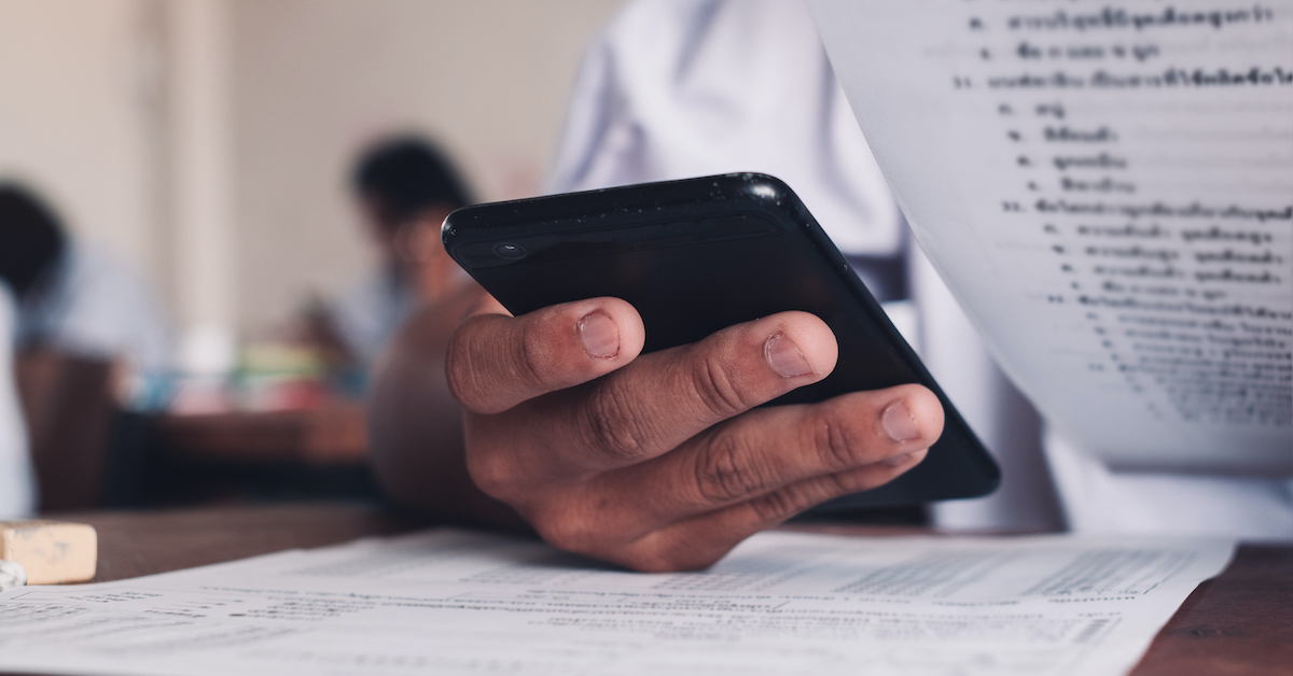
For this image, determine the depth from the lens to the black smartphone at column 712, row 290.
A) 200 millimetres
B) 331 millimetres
B) 331 millimetres
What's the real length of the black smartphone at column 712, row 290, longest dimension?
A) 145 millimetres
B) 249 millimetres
A) 145 millimetres
